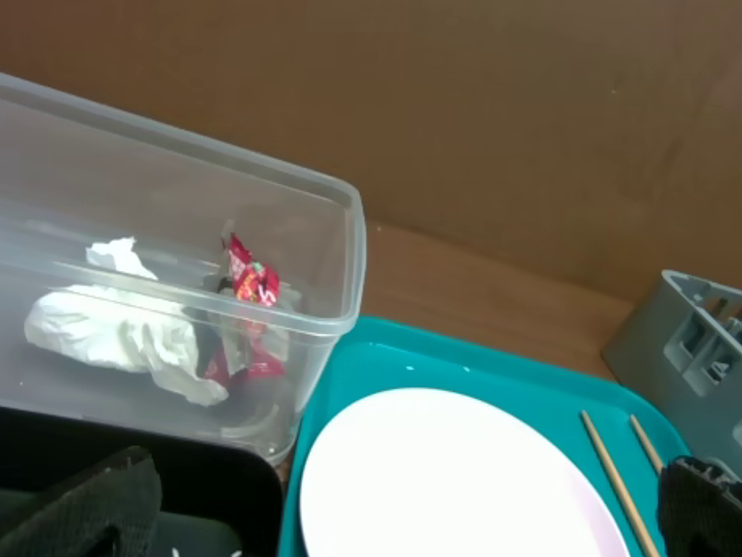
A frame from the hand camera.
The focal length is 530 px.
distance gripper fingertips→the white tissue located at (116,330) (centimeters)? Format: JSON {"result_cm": 24.2}
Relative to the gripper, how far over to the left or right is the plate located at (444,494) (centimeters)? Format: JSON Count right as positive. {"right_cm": 1.9}
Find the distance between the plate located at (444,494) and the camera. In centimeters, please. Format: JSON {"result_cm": 30.1}
